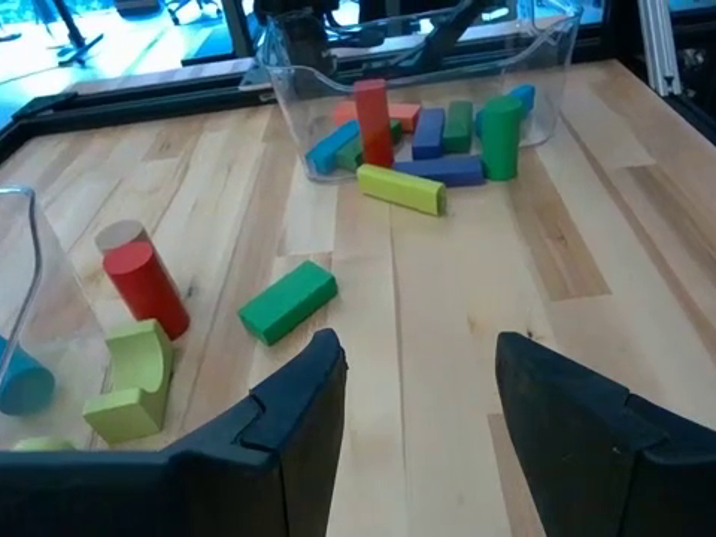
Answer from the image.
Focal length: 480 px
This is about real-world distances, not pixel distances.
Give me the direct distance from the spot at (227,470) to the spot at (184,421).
9.8 inches
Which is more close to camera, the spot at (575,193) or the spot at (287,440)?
the spot at (287,440)
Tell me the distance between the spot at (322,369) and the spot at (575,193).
13.4 inches
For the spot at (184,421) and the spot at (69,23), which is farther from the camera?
the spot at (69,23)
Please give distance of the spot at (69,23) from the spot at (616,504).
188.0 inches
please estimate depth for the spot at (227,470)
1.7 inches
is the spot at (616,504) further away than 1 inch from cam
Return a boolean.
true
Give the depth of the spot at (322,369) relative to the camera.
3.3 inches
